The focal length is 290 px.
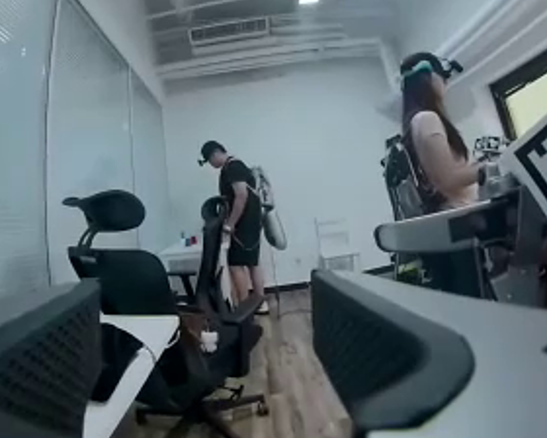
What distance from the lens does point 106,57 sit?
1.593 metres

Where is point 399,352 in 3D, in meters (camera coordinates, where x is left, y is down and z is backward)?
(-0.029, 0.031, -0.069)

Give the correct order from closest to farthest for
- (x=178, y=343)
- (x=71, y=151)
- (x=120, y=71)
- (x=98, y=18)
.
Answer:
(x=178, y=343) < (x=71, y=151) < (x=98, y=18) < (x=120, y=71)

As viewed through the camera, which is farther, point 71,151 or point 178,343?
point 71,151

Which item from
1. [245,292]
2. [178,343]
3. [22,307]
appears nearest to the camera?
[22,307]

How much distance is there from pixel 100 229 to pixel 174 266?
1531 millimetres

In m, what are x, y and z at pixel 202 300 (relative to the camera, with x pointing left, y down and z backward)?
(0.403, 0.492, -1.767)

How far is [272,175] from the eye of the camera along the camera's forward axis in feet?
11.005

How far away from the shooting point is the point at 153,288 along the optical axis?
883 mm

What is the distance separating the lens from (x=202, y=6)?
7.750 feet

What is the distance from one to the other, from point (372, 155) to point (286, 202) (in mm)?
1177

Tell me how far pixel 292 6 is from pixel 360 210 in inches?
98.11

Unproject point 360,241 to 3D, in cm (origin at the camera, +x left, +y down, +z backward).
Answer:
(-98.7, 27.2, -352.5)

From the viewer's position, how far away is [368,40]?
3.096 meters

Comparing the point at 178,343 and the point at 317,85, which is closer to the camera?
the point at 178,343

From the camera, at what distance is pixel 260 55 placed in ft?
9.657

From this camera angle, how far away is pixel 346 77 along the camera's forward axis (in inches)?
135.77

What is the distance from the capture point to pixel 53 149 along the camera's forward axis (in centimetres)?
104.3

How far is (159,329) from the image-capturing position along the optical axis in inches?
27.48

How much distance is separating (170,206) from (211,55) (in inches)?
69.75

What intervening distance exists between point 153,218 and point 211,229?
100.1cm

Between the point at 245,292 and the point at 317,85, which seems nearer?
the point at 245,292

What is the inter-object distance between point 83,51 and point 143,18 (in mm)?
1570
